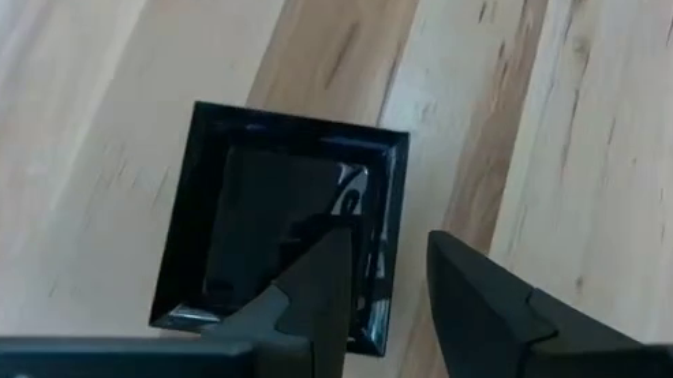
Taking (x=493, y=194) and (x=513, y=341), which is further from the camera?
(x=493, y=194)

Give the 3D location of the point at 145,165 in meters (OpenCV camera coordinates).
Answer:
(-0.058, -0.007, 0.136)

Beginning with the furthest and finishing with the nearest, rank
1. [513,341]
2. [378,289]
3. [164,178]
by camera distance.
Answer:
1. [164,178]
2. [378,289]
3. [513,341]

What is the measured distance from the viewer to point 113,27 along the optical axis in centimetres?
14.3

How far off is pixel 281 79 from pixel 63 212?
7.6cm

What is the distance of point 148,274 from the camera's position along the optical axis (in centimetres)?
13.1

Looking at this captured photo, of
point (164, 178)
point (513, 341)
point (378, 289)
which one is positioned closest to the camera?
point (513, 341)

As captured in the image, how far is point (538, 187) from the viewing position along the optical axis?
137 mm

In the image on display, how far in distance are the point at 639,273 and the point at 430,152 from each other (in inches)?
2.95

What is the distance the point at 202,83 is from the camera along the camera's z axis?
0.461 ft

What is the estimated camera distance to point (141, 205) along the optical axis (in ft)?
0.44

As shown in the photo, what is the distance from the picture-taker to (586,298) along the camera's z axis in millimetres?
132

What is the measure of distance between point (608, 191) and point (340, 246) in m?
0.10

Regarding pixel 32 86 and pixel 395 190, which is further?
pixel 32 86

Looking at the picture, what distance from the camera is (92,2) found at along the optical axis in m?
0.14

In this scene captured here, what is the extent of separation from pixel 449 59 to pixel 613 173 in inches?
2.54

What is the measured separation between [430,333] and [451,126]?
0.210 feet

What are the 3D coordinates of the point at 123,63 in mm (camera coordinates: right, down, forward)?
(-67, -40, 141)

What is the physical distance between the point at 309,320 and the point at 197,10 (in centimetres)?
12.0

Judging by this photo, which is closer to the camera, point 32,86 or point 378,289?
point 378,289

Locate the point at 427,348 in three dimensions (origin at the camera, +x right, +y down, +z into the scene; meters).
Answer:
(0.027, 0.047, 0.129)

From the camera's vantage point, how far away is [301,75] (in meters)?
0.14

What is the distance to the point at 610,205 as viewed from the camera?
136 mm
